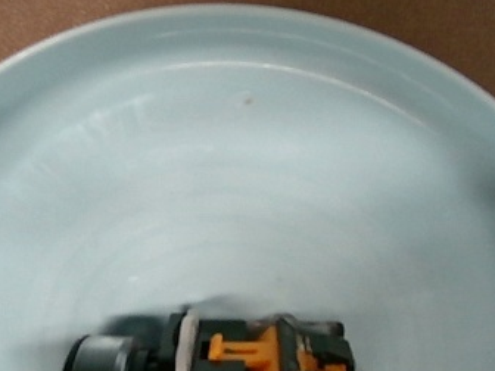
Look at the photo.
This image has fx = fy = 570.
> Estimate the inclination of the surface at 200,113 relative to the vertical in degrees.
86
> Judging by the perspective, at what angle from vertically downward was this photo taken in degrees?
15
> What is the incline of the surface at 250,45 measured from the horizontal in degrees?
36
